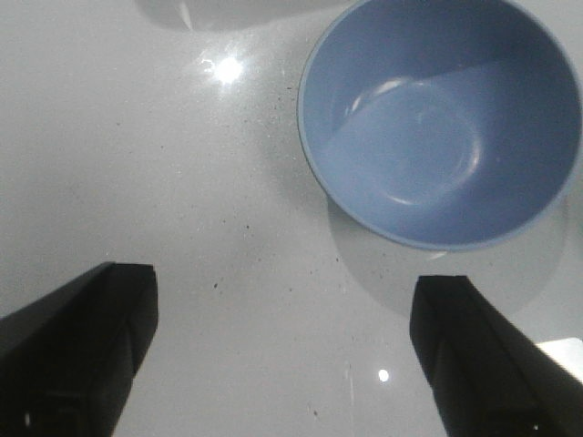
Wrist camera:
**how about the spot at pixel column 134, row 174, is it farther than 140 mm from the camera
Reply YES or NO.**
YES

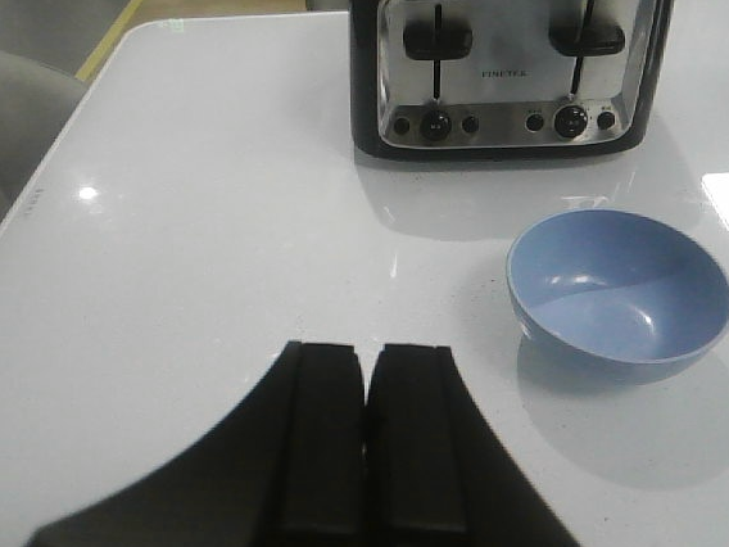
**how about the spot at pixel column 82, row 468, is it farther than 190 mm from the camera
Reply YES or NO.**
YES

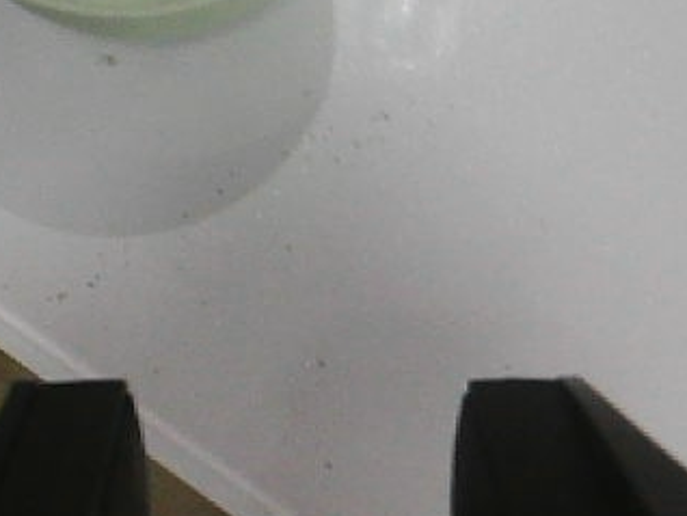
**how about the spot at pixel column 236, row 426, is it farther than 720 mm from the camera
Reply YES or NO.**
NO

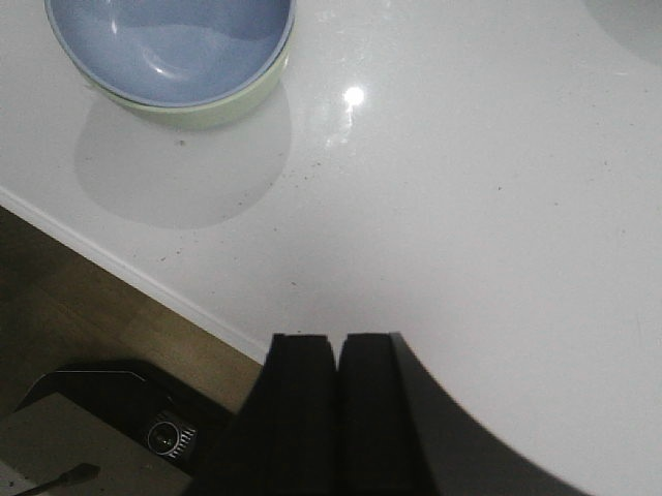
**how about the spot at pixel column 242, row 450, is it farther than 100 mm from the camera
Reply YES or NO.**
NO

